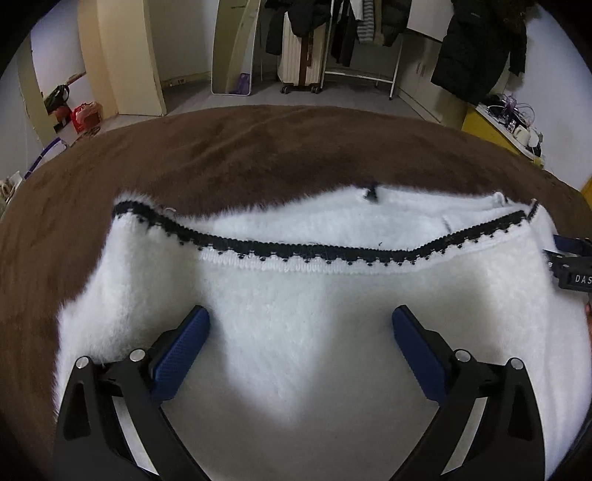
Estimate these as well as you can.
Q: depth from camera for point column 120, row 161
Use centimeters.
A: ~16.8 centimeters.
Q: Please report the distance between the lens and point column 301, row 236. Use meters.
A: ~0.131 meters.
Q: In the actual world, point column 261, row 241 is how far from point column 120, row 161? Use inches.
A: ~7.3 inches.
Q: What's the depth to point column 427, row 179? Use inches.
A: ~6.8 inches.
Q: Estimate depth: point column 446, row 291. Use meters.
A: ~0.117 meters.
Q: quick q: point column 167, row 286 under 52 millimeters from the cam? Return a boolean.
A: False
